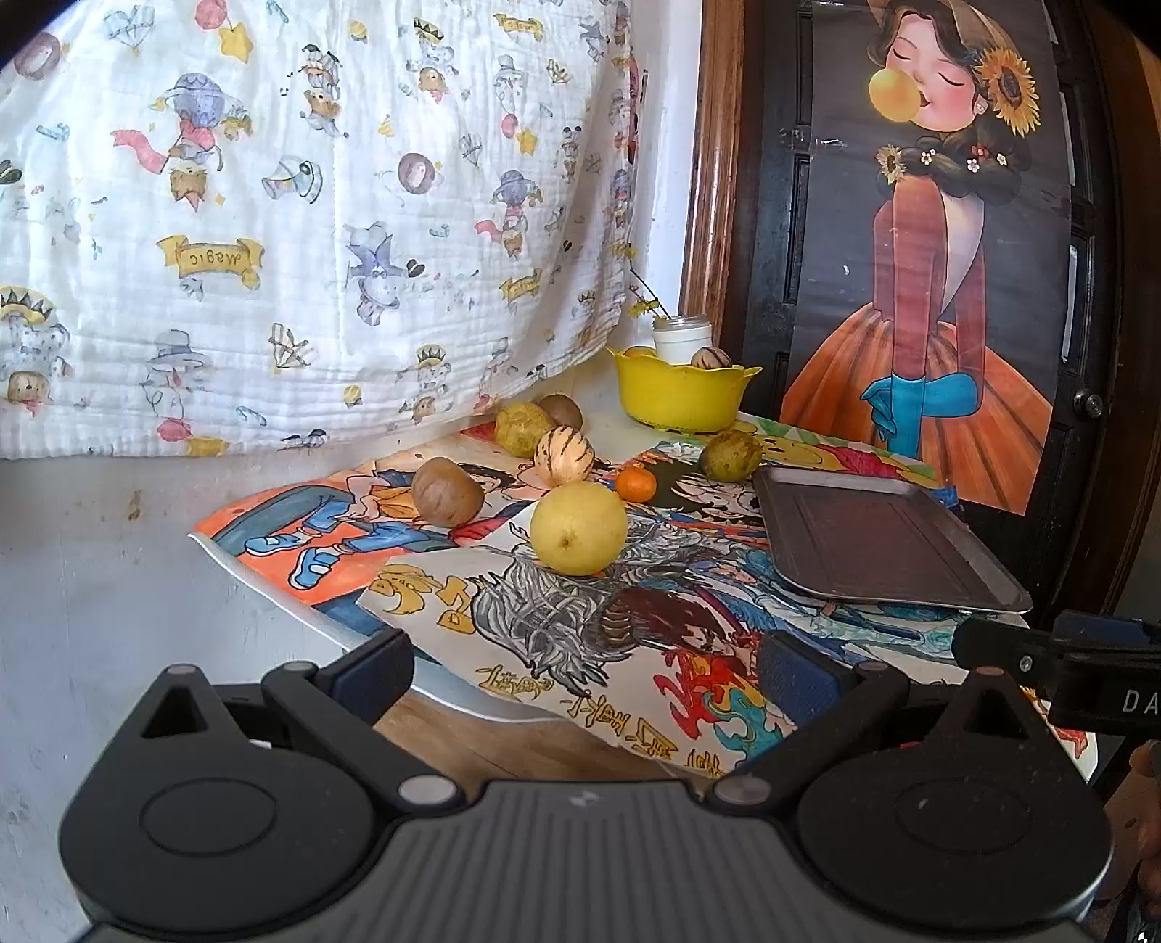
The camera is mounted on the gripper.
Query: Not the length, the width: how wide is the brown kiwi located at x=447, y=492?
Result: 5.0 cm
Query: Not the length, the width: how wide is the white jar located at x=683, y=338?
Result: 7.8 cm
Query: Which is the closer of the two, the brown kiwi located at x=447, y=492 or the girl located at x=937, y=254?
Result: the brown kiwi
Query: Which is closer: the yellow bowl located at x=683, y=396, the big yellow lemon located at x=579, y=528?
Result: the big yellow lemon
Query: So how far is the yellow bowl located at x=683, y=396 from the patterned white cloth located at x=313, y=218?
Result: 49.5 cm
Query: Pick the nearer of the striped cream melon located at x=563, y=455 and the white jar located at x=683, y=338.
Result: the striped cream melon
